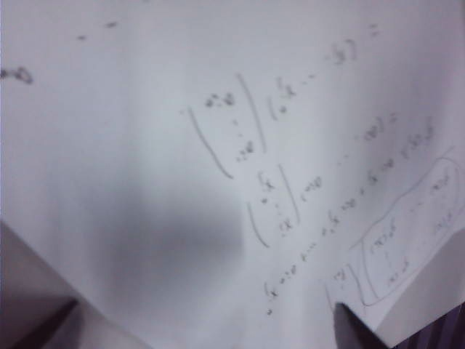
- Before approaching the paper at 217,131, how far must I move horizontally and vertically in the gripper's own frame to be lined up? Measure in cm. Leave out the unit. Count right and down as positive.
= 0.2, -3.9
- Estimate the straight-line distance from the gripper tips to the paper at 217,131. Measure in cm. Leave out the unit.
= 5.5
